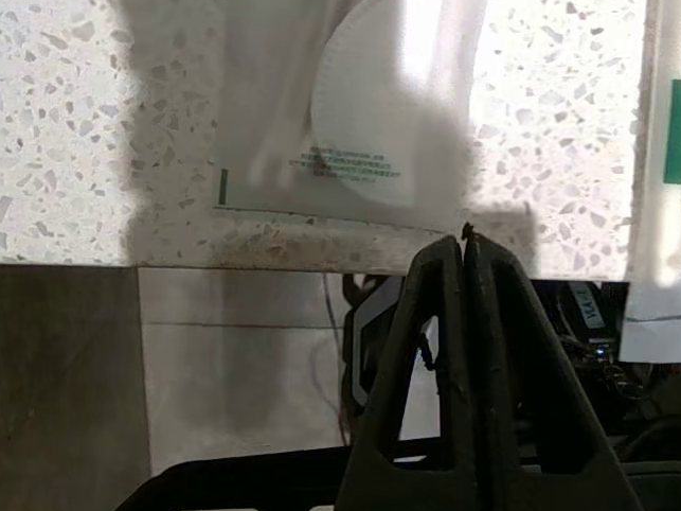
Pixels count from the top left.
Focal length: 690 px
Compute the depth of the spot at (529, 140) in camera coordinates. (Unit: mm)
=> 195 mm.
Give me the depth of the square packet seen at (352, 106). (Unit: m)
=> 0.185 m or so.
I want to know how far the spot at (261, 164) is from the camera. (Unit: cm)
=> Somewhere near 19.2 cm.
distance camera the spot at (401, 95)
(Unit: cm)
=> Its depth is about 18.4 cm.
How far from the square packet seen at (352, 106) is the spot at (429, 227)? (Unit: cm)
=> It comes to 4.0 cm.
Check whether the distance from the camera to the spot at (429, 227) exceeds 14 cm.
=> yes
